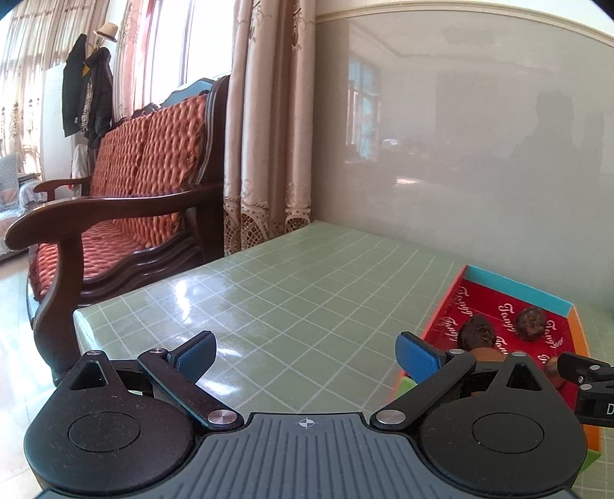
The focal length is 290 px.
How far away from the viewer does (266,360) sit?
241 mm

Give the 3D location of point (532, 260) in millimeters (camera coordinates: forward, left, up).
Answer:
(421, -429, 9)

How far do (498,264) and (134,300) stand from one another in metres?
0.607

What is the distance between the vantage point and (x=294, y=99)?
553 mm

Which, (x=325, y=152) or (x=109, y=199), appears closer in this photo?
(x=109, y=199)

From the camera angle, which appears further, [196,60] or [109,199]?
[196,60]

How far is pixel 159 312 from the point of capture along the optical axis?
0.947 ft

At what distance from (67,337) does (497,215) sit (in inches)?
36.33

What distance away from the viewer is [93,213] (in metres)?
0.447

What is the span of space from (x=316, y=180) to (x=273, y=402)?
0.576 m

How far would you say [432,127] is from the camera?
477 millimetres

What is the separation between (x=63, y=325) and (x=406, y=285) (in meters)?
0.677

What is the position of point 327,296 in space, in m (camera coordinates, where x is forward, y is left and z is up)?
(0.348, -0.026, -0.038)

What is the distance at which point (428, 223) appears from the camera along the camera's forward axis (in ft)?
1.779

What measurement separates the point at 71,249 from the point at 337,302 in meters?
0.532

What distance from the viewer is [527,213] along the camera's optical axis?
40.7cm

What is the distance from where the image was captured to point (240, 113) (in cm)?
55.6

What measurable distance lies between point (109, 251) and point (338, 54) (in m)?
0.882

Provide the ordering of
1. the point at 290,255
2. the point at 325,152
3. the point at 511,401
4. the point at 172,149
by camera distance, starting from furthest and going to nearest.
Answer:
the point at 172,149 > the point at 325,152 > the point at 290,255 > the point at 511,401

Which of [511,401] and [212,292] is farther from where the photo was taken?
[212,292]

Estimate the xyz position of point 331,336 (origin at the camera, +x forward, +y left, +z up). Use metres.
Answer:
(0.278, -0.025, -0.070)

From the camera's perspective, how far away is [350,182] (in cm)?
62.8

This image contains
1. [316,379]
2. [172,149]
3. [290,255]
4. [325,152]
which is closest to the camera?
[316,379]
